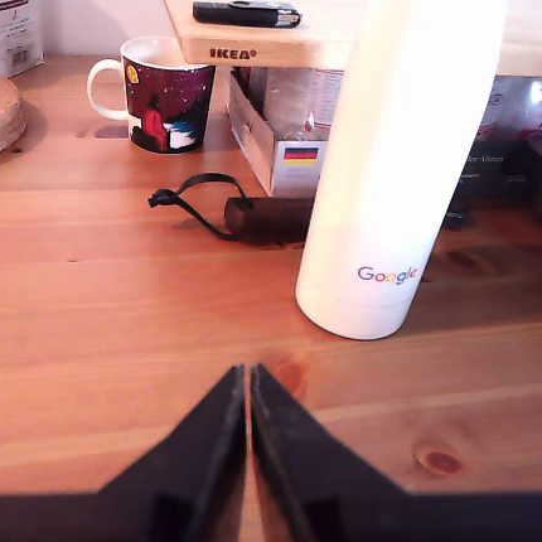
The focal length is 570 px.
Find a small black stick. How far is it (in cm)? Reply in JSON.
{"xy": [246, 13], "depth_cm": 36.2}
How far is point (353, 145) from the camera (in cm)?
28.1
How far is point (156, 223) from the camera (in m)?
0.43
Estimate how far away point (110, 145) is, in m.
0.52
